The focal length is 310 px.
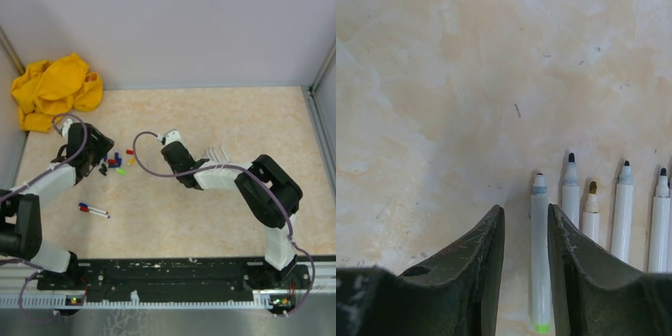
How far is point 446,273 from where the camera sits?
7.3 centimetres

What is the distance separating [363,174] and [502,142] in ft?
0.217

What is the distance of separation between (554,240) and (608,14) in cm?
12.7

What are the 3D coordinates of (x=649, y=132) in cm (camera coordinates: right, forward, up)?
(8.4, 16.9, 2.0)

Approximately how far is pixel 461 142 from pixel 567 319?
0.339 feet

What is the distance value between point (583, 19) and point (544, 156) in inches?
2.99

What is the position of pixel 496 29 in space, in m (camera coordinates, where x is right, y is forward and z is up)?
(-0.003, 0.154, 0.069)

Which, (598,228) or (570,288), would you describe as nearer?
(570,288)

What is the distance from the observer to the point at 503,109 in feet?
0.513

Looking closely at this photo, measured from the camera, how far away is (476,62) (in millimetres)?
153

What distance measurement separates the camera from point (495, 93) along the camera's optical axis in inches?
6.12

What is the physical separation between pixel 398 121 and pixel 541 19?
0.088 metres

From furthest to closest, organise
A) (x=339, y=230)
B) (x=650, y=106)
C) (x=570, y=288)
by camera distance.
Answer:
(x=650, y=106) → (x=339, y=230) → (x=570, y=288)

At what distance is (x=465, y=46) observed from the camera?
152 millimetres

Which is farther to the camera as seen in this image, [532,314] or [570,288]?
[532,314]

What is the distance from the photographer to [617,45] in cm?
16.4

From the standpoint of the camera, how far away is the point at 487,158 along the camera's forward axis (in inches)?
6.16

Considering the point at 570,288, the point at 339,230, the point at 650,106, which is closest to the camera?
the point at 570,288

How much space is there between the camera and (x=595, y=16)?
0.529 feet

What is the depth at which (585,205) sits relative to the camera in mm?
162

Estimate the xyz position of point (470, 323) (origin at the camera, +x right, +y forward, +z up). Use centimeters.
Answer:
(-0.7, 6.7, -3.3)

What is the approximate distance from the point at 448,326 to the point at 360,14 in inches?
5.61
